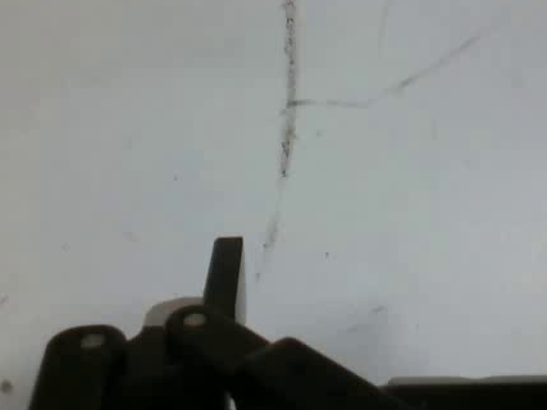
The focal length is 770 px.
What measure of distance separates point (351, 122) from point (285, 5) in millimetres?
57

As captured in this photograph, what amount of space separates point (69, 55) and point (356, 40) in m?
0.117

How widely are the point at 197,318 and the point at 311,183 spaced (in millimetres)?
177

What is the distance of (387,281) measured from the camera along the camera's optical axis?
0.305m

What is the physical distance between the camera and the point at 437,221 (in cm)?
31.0

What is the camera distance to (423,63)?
32.1 cm

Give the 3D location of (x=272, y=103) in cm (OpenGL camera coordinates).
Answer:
(-0.1, 4.2, -31.4)

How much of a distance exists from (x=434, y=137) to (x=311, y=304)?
0.278 feet

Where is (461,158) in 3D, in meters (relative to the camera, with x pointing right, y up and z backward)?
(0.077, 0.019, -0.315)

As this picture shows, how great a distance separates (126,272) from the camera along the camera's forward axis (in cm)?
29.9

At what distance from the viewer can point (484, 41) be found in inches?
12.76

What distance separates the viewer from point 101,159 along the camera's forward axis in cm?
30.6

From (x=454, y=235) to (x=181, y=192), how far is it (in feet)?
0.361

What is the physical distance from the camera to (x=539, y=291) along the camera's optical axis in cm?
30.9

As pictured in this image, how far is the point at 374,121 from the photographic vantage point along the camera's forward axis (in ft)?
1.035

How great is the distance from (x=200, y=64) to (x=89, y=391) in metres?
0.216

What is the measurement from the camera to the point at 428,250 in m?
0.308

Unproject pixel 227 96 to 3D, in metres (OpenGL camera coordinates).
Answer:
(-0.019, 0.044, -0.313)
